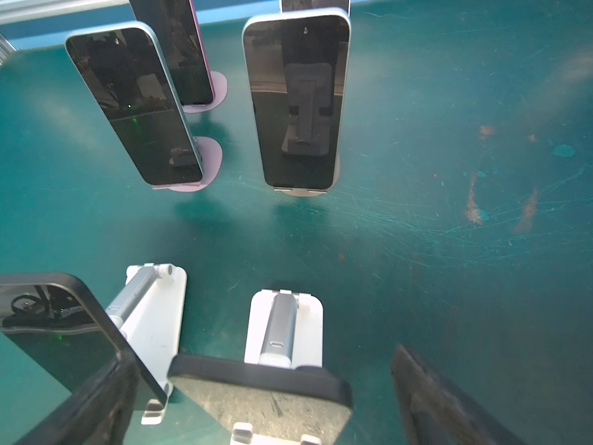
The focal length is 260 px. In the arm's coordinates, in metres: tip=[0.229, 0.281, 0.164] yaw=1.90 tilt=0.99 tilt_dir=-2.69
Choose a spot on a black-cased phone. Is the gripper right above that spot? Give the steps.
Black-cased phone: at (262, 400)
Spot straight below the gripper: (257, 361)
Error right in the picture ~ -0.001 m
Error up in the picture ~ -0.012 m
Picture right, in the arm's axes = (cos(yaw), sin(yaw)) = (cos(1.90), sin(1.90)) = (-0.323, 0.946)
Picture up, in the arm's axes = (-sin(yaw), cos(yaw)) = (-0.946, -0.323)
Move = error right * picture right + error up * picture up = -0.001 * (-0.323, 0.946) + (-0.012) * (-0.946, -0.323) = (0.012, 0.003) m
Goal = tip + move = (0.229, 0.281) + (0.012, 0.003) = (0.241, 0.284) m
Distance to move = sqrt(0.012**2 + 0.003**2) = 0.012 m
Lined up (within 0.02 m)? 0.012 < 0.02, so yes
